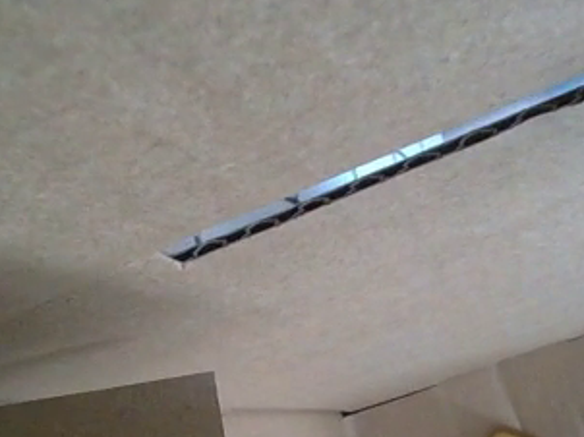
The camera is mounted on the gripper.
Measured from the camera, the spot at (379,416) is 0.334 metres away.
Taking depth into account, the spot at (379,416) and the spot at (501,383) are 0.056 metres apart.
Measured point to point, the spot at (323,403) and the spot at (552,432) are 0.102 metres apart.
